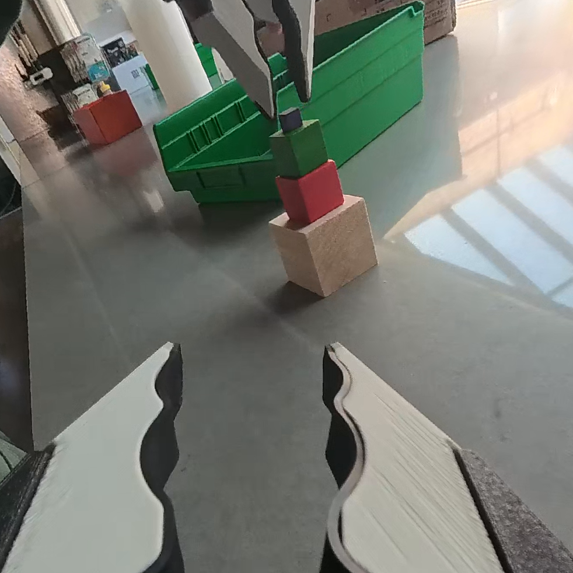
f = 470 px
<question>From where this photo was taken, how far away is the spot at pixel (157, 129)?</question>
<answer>Roughly 62.1cm</answer>
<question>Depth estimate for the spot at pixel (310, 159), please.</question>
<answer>Roughly 32.6cm</answer>
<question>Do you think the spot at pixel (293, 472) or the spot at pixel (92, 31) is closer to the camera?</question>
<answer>The spot at pixel (293, 472)</answer>
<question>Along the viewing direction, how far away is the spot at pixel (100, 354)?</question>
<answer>Roughly 38.6cm</answer>
